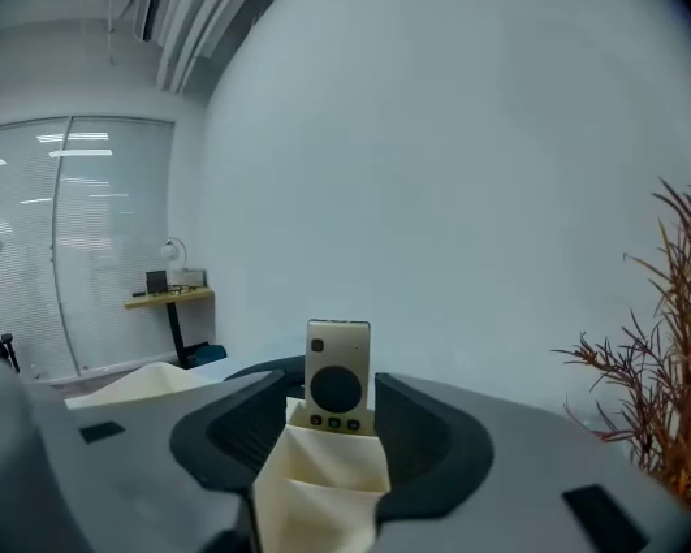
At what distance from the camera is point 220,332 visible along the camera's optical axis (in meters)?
1.189

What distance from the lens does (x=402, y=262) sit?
0.332 m

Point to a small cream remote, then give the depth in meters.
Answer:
[337,376], 0.117 meters

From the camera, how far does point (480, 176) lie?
0.771 ft

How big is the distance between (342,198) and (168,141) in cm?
216.2

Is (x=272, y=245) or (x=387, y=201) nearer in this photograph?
(x=387, y=201)

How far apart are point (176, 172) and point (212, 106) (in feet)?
2.277

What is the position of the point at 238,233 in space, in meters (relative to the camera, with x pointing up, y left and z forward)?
(0.192, 0.471, 0.785)

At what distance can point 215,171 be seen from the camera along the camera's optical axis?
1.026m

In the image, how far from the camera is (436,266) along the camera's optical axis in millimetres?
295

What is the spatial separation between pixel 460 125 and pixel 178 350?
2052mm

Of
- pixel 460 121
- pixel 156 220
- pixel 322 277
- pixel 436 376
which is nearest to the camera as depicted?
pixel 460 121

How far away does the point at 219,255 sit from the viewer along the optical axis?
1023 mm

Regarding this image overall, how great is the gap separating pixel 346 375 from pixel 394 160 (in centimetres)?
34.4

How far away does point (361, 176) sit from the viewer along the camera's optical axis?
364 mm

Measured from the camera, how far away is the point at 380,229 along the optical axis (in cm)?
35.1

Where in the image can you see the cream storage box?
(318, 493)

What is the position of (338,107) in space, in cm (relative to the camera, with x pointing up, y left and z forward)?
(39.5, 0.8, 37.5)

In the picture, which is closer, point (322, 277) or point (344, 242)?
point (344, 242)
